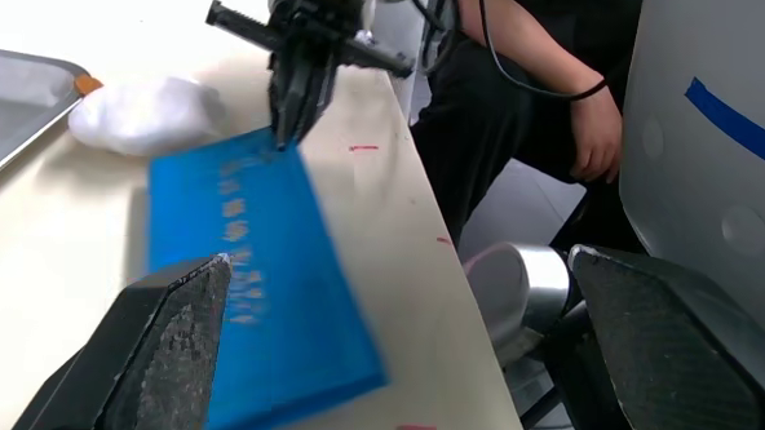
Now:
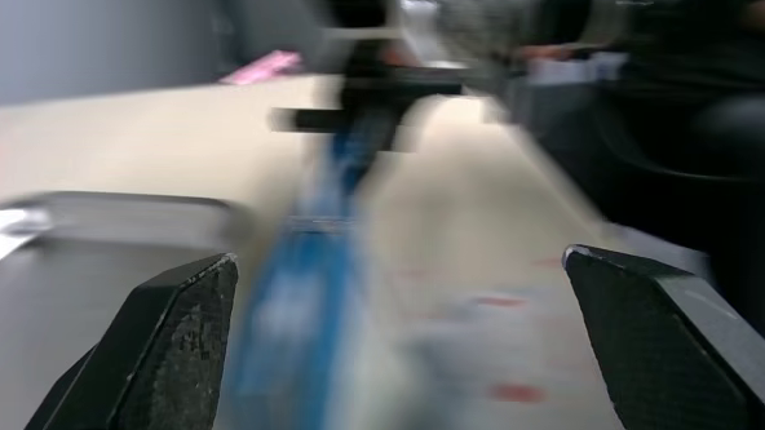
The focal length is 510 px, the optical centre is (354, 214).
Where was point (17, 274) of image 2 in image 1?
out of view
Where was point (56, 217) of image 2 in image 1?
out of view
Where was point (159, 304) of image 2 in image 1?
on the gripper
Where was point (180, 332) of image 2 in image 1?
on the gripper
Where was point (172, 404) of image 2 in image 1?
on the gripper
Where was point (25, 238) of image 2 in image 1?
out of view
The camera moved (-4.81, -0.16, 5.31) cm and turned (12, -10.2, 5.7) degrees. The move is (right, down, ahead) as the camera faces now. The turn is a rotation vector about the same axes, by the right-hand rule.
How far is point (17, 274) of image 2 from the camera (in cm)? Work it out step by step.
Same point in image 1: out of view, so can't triangulate
Depth ~ 33.5 cm
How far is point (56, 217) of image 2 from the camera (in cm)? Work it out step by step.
Same point in image 1: out of view, so can't triangulate
Depth ~ 37.3 cm
